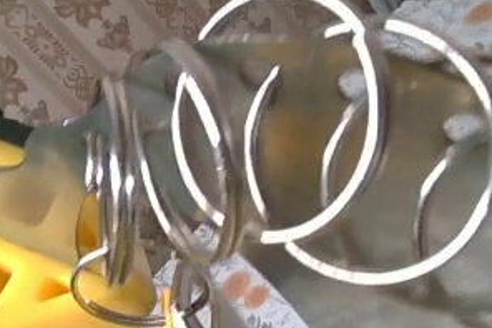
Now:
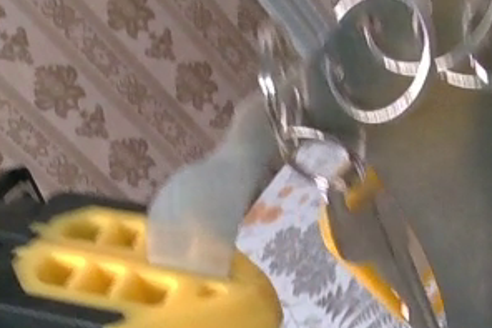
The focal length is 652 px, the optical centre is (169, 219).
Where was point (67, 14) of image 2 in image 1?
out of view
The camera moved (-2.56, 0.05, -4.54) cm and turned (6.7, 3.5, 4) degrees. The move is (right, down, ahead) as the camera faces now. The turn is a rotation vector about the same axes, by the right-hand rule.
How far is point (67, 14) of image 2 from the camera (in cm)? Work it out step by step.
In image 1: out of view, so can't triangulate
Depth ≈ 81.2 cm
